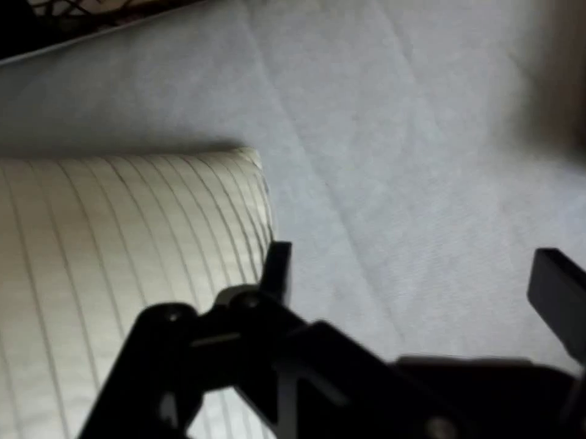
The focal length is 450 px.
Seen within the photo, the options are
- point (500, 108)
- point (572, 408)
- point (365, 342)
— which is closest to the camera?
point (572, 408)

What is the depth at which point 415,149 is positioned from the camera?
0.40m

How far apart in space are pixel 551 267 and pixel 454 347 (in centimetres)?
24.1

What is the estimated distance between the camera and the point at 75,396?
19.6 centimetres

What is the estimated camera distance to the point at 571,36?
0.46 m

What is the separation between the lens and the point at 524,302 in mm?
379

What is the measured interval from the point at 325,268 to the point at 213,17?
0.803 ft

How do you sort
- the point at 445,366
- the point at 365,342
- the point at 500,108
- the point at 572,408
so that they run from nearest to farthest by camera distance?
the point at 572,408 < the point at 445,366 < the point at 365,342 < the point at 500,108

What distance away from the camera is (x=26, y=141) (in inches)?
13.90

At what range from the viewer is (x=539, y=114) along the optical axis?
16.80 inches

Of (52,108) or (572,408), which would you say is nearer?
(572,408)

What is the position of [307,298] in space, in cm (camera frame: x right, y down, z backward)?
(1.2, 6.2, -35.3)

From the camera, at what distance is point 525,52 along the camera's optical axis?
0.45m

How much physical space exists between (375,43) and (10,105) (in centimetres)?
31.3

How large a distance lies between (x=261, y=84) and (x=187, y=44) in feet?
0.24

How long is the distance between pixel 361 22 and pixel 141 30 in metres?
0.20

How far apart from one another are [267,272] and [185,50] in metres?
0.32

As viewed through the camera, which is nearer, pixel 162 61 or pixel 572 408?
pixel 572 408

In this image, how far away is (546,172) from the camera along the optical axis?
41.3cm

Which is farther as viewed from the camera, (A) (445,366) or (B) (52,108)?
(B) (52,108)

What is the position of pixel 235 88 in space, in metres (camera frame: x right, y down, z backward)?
(-0.049, -0.112, -0.387)

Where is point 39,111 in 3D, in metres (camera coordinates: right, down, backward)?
(-0.196, -0.084, -0.360)

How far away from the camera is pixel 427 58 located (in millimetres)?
424
